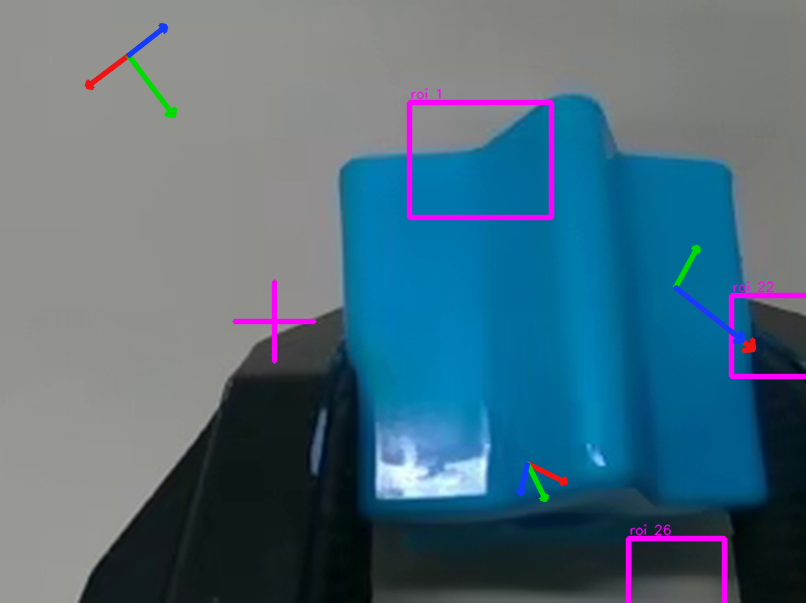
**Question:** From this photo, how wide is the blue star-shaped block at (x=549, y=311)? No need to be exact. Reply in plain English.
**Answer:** Edge to edge, the blue star-shaped block at (x=549, y=311) spans 31 millimetres.

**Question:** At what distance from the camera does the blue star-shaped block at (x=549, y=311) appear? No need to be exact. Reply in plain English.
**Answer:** The blue star-shaped block at (x=549, y=311) is at a depth of 75 millimetres.

